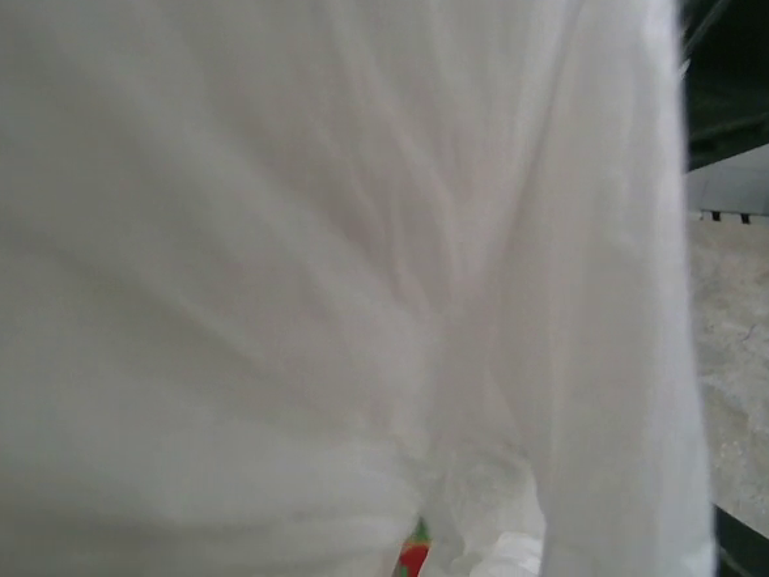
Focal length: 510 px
fingertip distance (the plastic bag at (198, 342)) (millimetres): 47
